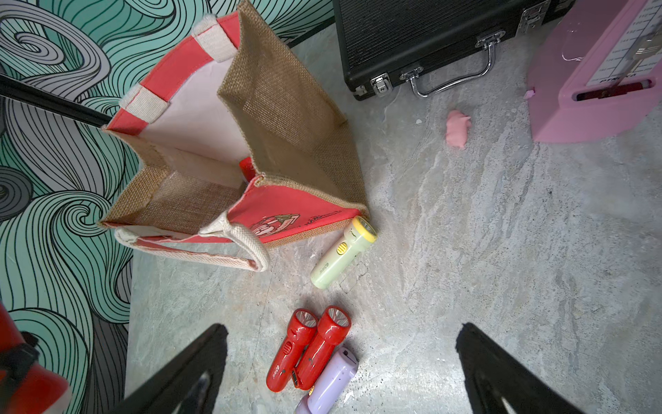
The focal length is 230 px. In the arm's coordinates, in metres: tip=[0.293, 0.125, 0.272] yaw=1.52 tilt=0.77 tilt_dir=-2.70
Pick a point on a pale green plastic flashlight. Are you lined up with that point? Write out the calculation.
Pale green plastic flashlight: pixel (359, 235)
Spot straight below the gripper: (415, 279)
Error right in the image ~ -0.068 m
Error up in the image ~ 0.058 m
Image right, in the arm's axes = (cos(yaw), sin(yaw)) = (cos(1.52), sin(1.52)) = (0.051, 0.999)
Image up, in the arm's axes = (-sin(yaw), cos(yaw)) = (-0.999, 0.051)
Move = error right * image right + error up * image up = -0.068 * (0.051, 0.999) + 0.058 * (-0.999, 0.051) = (-0.061, -0.065) m
Target = tip + move = (0.293, 0.125) + (-0.061, -0.065) = (0.232, 0.060) m
Distance to move = sqrt((-0.061)**2 + (-0.065)**2) = 0.089 m
Lined up (within 0.02 m)? 0.089 >= 0.02, so no
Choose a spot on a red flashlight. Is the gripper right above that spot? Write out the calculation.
Red flashlight: pixel (334, 324)
Spot straight below the gripper: (415, 279)
Error right in the image ~ -0.110 m
Error up in the image ~ -0.061 m
Image right, in the arm's axes = (cos(yaw), sin(yaw)) = (cos(1.52), sin(1.52)) = (0.051, 0.999)
Image up, in the arm's axes = (-sin(yaw), cos(yaw)) = (-0.999, 0.051)
Move = error right * image right + error up * image up = -0.110 * (0.051, 0.999) + (-0.061) * (-0.999, 0.051) = (0.055, -0.113) m
Target = tip + move = (0.293, 0.125) + (0.055, -0.113) = (0.348, 0.012) m
Distance to move = sqrt(0.055**2 + (-0.113)**2) = 0.126 m
Lined up (within 0.02 m)? 0.126 >= 0.02, so no
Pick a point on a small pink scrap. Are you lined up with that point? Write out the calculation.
Small pink scrap: pixel (458, 124)
Spot straight below the gripper: (415, 279)
Error right in the image ~ 0.070 m
Error up in the image ~ 0.196 m
Image right, in the arm's axes = (cos(yaw), sin(yaw)) = (cos(1.52), sin(1.52)) = (0.051, 0.999)
Image up, in the arm's axes = (-sin(yaw), cos(yaw)) = (-0.999, 0.051)
Move = error right * image right + error up * image up = 0.070 * (0.051, 0.999) + 0.196 * (-0.999, 0.051) = (-0.192, 0.080) m
Target = tip + move = (0.293, 0.125) + (-0.192, 0.080) = (0.101, 0.205) m
Distance to move = sqrt((-0.192)**2 + 0.080**2) = 0.208 m
Lined up (within 0.02 m)? 0.208 >= 0.02, so no
